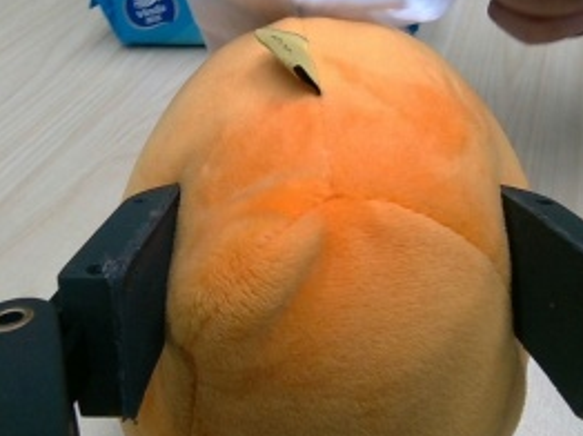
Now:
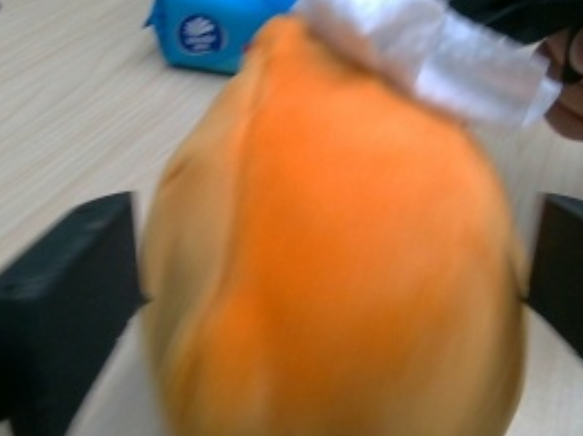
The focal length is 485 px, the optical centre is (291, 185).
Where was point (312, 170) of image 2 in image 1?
moved
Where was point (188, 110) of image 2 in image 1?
[147, 87]
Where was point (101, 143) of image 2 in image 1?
[56, 133]
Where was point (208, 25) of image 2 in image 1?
out of view
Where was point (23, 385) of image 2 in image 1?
on the gripper
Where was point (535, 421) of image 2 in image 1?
hidden
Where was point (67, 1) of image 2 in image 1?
out of view
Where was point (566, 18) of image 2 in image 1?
out of view
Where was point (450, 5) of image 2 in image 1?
out of view
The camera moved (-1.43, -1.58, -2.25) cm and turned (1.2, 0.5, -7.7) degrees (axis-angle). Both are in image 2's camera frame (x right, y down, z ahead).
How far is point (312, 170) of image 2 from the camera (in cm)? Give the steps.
In image 1: it moved, so can't triangulate
Estimated depth: about 9.8 cm
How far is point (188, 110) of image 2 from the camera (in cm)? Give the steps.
In image 1: (147, 87)
Lens distortion: small
With the camera's turn undone = (147, 87) rotated by (-1.2, -0.5, 7.7) degrees = (157, 79)
Disparity in x = 157 - 188 = -31 px
Pixels from centre = 157 - 291 = -134 px
Depth = (focal length * move right - pixels from centre * move ahead) / disparity = (485 * (-1.43) - (-134) * (-2.25)) / (-31) = (-693.55 - 301.5) / (-31) = -995.05 / (-31) = 32.1 cm
